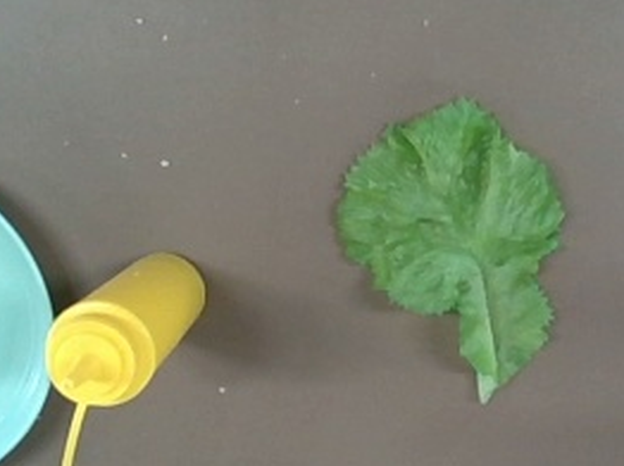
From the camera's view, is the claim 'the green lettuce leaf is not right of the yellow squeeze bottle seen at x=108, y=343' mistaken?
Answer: Yes
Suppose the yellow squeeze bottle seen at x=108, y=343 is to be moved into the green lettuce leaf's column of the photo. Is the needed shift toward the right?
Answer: Yes
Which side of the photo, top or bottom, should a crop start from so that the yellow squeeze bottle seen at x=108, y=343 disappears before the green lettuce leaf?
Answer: Bottom
